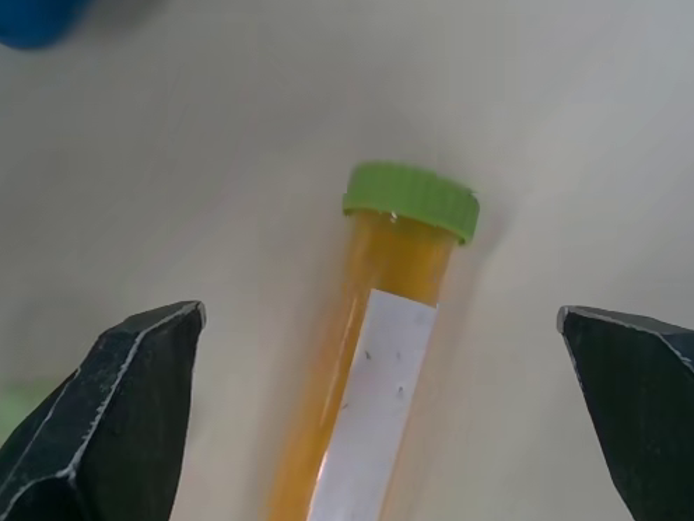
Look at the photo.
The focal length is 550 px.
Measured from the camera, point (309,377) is 15.8 cm away.
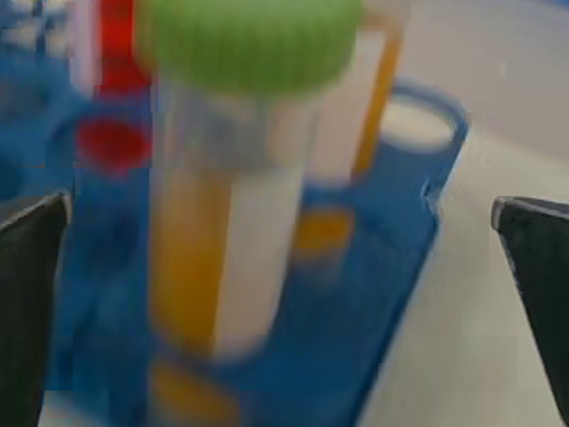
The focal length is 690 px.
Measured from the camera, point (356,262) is 17.1 cm away.
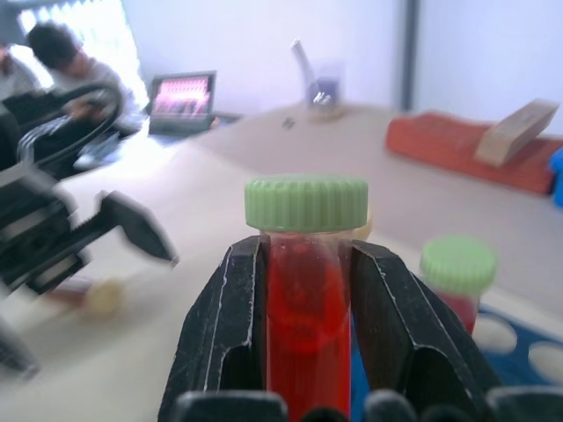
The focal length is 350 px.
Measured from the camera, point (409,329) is 6.0 cm away.
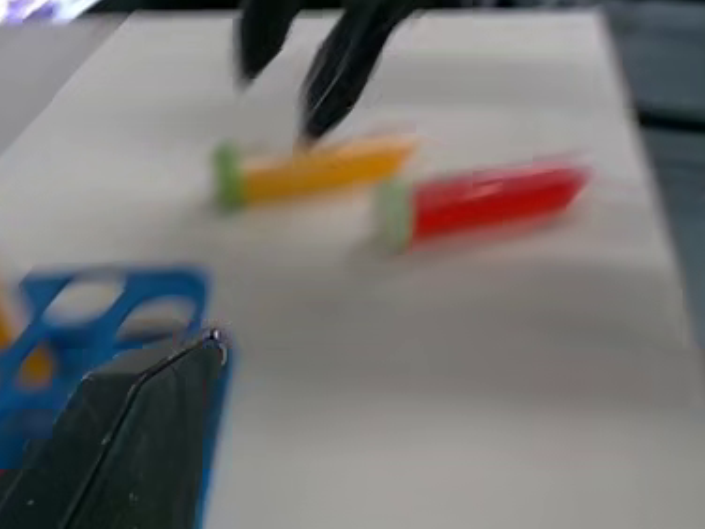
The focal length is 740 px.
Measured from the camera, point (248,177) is 41.4 cm away.
